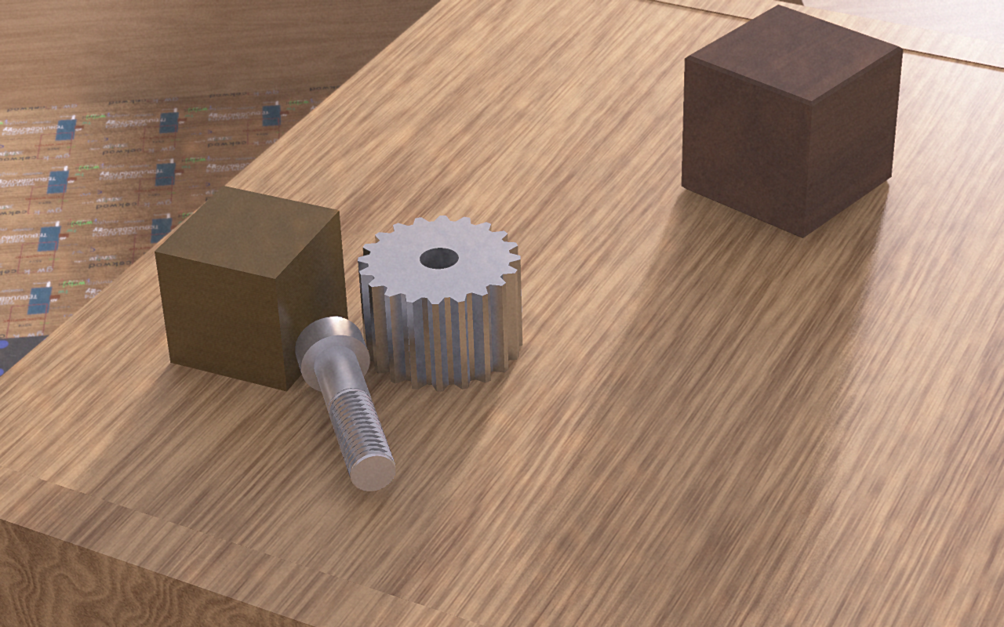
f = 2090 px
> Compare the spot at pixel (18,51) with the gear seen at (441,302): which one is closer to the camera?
It looks like the gear seen at (441,302) is nearer.
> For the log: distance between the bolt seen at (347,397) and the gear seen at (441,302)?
Close to 3.0 centimetres.
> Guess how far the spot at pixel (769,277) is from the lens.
That's 50.0 centimetres.
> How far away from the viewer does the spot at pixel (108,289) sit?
Roughly 50.3 centimetres.
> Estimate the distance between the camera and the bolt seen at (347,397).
That's 44.4 centimetres.
